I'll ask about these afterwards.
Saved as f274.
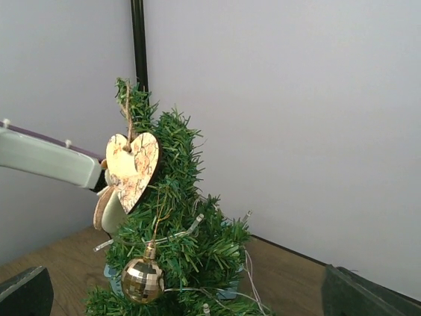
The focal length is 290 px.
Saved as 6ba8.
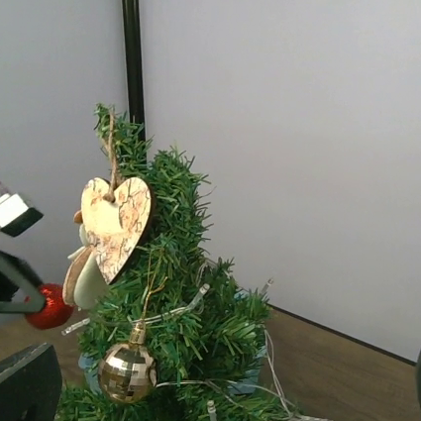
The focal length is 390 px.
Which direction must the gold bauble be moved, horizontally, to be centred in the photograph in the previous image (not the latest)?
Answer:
Right.
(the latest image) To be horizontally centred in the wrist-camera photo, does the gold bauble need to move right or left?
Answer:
Right.
